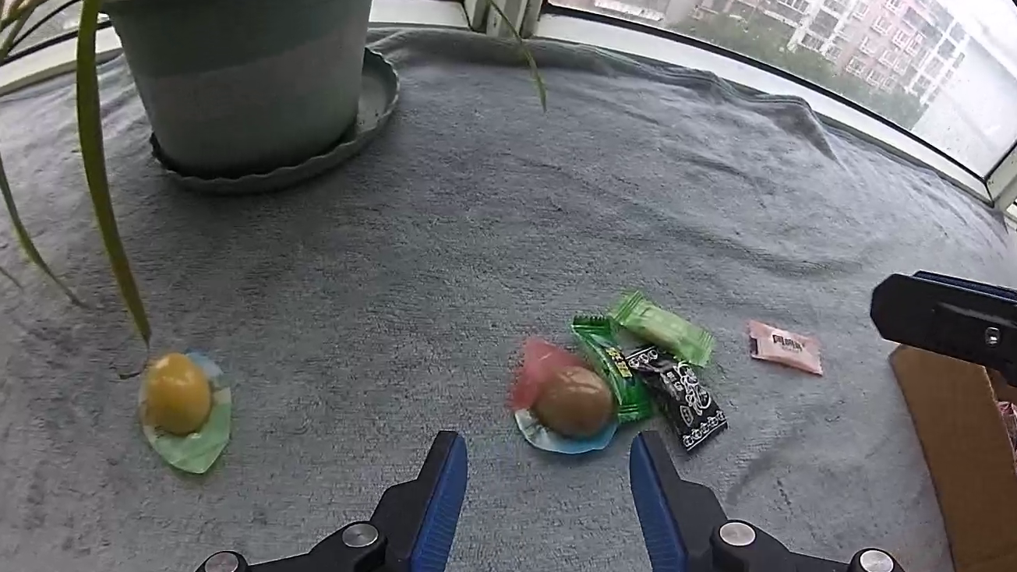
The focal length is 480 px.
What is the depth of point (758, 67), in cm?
41.1
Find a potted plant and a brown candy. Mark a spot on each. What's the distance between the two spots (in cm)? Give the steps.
Potted plant: pixel (239, 15), depth ≈ 12.2 cm
Brown candy: pixel (573, 401), depth ≈ 17.2 cm
Difference in the image plane ≈ 18.8 cm
Depth difference = 17.2 - 12.2 = 5.0 cm
Distance = sqrt(difference in the image plane^2 + depth difference^2) = sqrt(18.8^2 + 5.0^2) = 19.5 cm
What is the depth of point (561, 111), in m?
0.296
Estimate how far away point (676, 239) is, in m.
0.255
